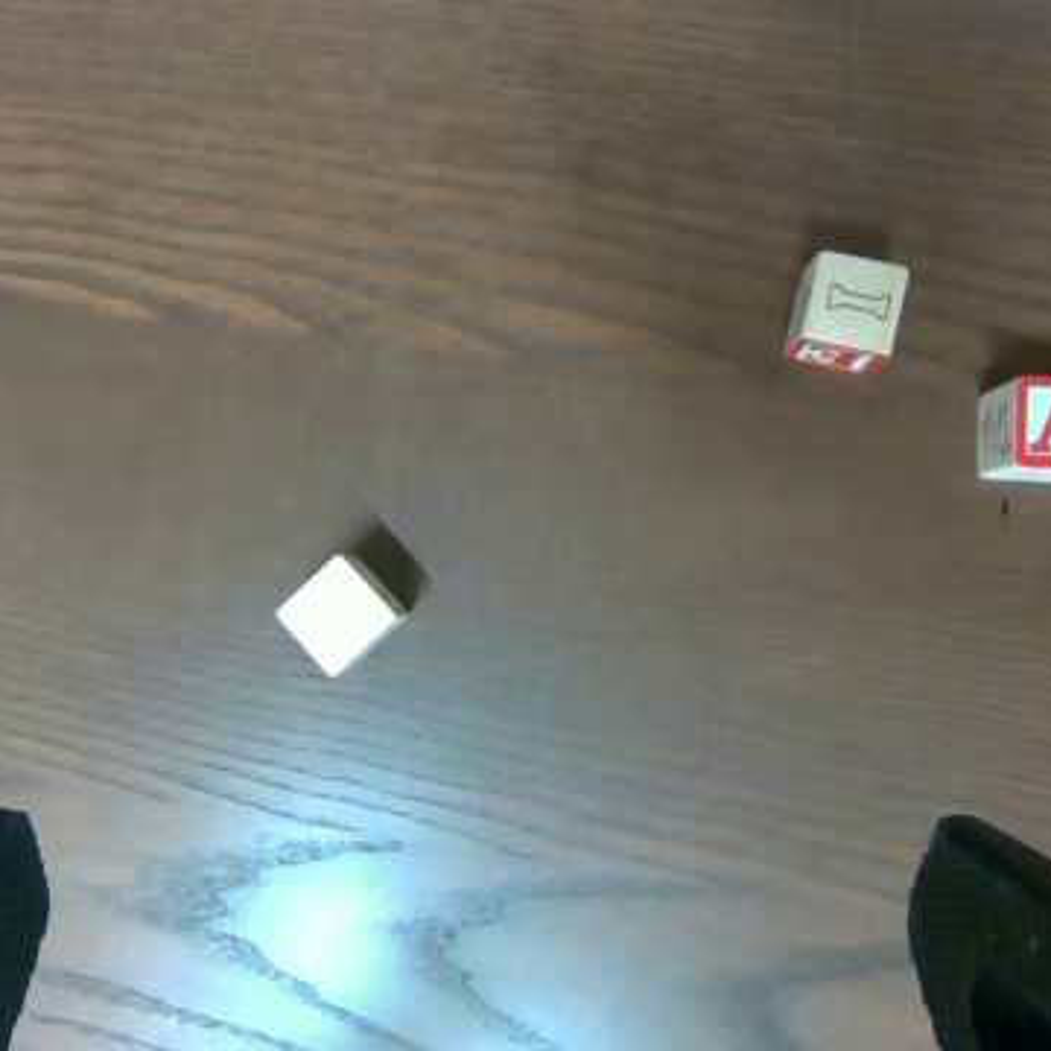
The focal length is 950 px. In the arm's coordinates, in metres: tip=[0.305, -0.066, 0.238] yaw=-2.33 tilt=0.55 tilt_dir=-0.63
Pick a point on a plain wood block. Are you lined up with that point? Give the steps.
Plain wood block: at (340, 611)
Where the gripper would land: (517, 679)
Error right in the image ~ -0.060 m
Error up in the image ~ 0.023 m
Image right, in the arm's axes = (cos(yaw), sin(yaw)) = (cos(-2.33), sin(-2.33)) = (-0.688, -0.725)
Image up, in the arm's axes = (-sin(yaw), cos(yaw)) = (0.725, -0.688)
Move = error right * image right + error up * image up = -0.060 * (-0.688, -0.725) + 0.023 * (0.725, -0.688) = (0.058, 0.028) m
Goal = tip + move = (0.305, -0.066) + (0.058, 0.028) = (0.363, -0.038) m
Length of the move = sqrt(0.058**2 + 0.028**2) = 0.064 m
Lined up (within 0.02 m)? 0.064 >= 0.02, so no
